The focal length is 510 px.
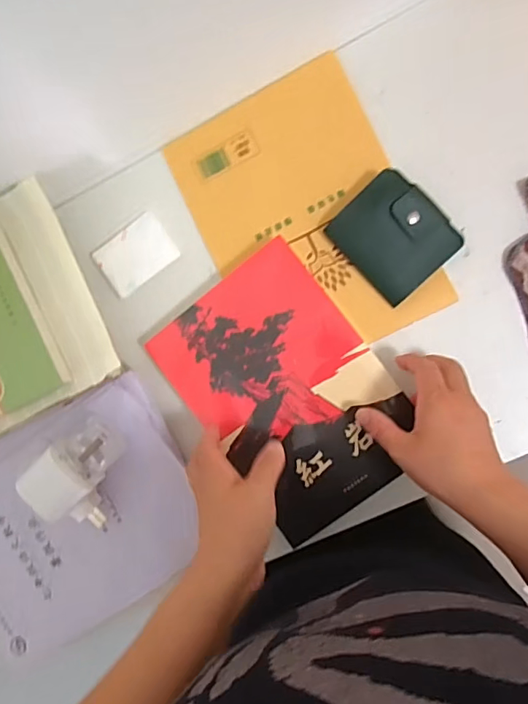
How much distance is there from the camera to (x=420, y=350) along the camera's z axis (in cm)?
46.1

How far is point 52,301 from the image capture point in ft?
1.426

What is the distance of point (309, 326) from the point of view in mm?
446

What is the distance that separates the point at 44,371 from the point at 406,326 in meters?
0.317

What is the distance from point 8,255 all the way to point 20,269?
1.5cm

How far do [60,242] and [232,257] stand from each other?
0.154m

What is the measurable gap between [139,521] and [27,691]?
19.4 cm

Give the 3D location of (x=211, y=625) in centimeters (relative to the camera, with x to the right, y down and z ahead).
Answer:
(-3.2, 16.5, 30.3)

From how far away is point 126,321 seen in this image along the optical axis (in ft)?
1.597

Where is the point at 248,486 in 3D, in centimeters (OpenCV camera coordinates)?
(-1.2, 9.1, 34.4)

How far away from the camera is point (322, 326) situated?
44.6 centimetres

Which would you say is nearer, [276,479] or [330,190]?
[276,479]

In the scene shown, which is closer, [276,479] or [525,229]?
[276,479]

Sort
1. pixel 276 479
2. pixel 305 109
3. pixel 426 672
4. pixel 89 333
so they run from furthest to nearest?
pixel 305 109 → pixel 89 333 → pixel 276 479 → pixel 426 672

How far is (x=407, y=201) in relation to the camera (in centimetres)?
44.3

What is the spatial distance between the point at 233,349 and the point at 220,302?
0.145ft

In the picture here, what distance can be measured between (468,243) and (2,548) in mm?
517

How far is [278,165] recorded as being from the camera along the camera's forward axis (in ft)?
1.561

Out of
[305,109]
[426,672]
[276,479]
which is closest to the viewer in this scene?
[426,672]

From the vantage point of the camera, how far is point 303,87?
0.474 m

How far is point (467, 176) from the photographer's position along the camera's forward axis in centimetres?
45.6

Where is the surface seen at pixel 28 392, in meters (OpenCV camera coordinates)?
(-0.199, 0.034, 0.417)

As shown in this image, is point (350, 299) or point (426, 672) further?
point (350, 299)
